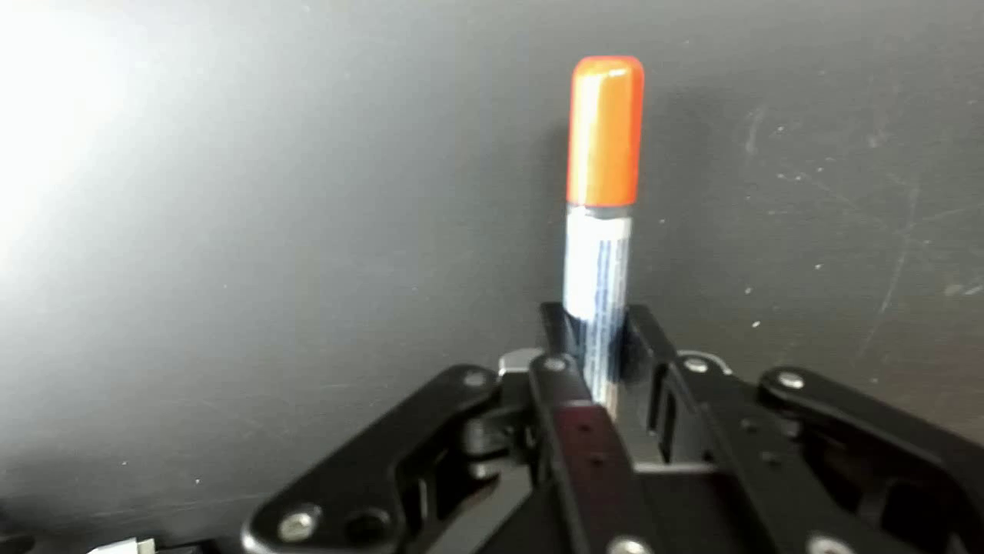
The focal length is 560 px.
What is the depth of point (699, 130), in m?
0.19
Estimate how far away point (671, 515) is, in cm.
8.6
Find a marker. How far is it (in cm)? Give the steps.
Position in the image: (606, 87)
Endpoints: (566, 232), (629, 236)
Size in the image = √((629 - 566)² + (236 - 232)²) = 63 px
Real size ≈ 1.7 cm
Depth = focal length · real size / size in the image = 560 · 1.7 / 63 = 15.1 cm
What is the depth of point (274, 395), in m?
0.23
